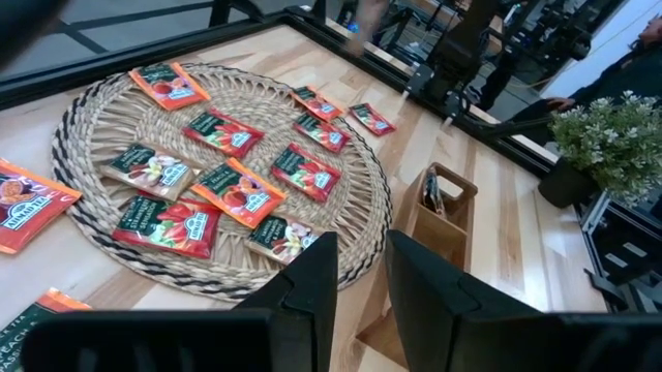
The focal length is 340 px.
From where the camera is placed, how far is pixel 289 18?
2.388ft

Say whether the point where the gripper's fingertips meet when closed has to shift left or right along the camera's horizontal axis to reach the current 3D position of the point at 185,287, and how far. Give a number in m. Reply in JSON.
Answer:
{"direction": "left", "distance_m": 0.125}

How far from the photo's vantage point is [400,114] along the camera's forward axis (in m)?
0.650

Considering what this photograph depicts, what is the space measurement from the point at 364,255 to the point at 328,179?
10.4 cm

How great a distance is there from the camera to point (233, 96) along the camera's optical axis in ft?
1.505

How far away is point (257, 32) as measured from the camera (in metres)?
0.644

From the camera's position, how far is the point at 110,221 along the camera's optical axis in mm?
270

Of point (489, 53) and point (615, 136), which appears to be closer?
point (615, 136)

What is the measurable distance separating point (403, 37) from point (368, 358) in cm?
350.6

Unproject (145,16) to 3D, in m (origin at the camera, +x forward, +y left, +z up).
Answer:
(2.236, 1.264, 1.169)

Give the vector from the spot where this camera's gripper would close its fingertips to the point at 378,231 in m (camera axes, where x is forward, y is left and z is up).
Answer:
(0.282, -0.042, -0.031)

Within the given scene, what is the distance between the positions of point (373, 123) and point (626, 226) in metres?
0.587

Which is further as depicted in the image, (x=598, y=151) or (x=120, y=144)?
(x=598, y=151)

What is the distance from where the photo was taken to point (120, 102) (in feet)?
1.211

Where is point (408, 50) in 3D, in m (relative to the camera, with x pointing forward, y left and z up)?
(3.251, -0.729, 1.356)

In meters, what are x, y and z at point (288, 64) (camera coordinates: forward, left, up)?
(0.600, 0.081, 0.224)

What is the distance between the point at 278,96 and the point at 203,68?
0.112 meters

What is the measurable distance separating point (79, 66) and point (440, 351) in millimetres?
456

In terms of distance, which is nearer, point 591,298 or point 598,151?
point 591,298

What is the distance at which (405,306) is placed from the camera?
83 mm

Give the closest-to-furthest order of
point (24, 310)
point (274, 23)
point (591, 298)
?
point (24, 310), point (591, 298), point (274, 23)

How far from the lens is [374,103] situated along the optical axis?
636 mm

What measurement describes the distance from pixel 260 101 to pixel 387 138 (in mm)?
216

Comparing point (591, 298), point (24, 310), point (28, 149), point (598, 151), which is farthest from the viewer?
point (598, 151)

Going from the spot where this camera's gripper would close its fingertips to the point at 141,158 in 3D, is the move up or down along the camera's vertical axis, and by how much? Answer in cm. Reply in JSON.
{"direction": "up", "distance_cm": 4.9}

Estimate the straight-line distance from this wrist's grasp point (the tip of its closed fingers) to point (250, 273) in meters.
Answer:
0.206

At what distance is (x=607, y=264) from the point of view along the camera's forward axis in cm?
73.7
